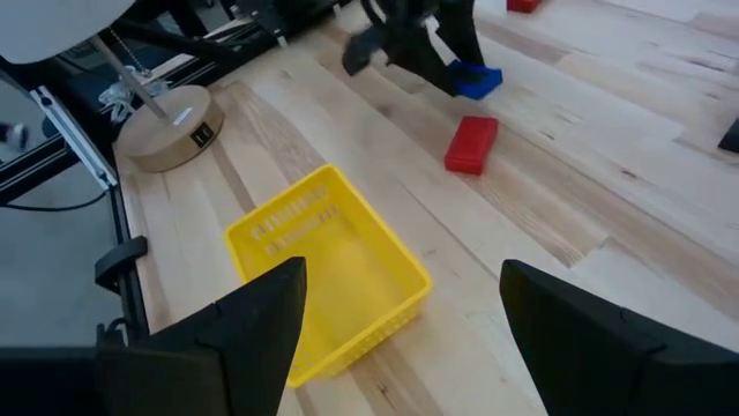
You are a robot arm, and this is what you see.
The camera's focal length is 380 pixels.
Looking at the image, does the yellow tray at x=319, y=224 sit to the right of the end effector? -> No.
How far away along the pointing direction is the yellow tray at x=319, y=224 from the gripper fingertips (centimetres)? Use a full sentence. -> The fingertips would come level with the yellow tray at x=319, y=224 after a forward move of 23.7 centimetres.
Tell me the distance from the camera to the red charger block at x=465, y=157. I need it in centimetres. Use a full sentence. -> In this image, the depth of the red charger block at x=465, y=157 is roughly 35.1 centimetres.
Find the left/right offset of the red charger block at x=465, y=157 relative to the tips of the gripper. I need it in centimetres. Use a full sentence. -> Compared with the fingertips, the red charger block at x=465, y=157 sits off to the side by 8.0 centimetres right.
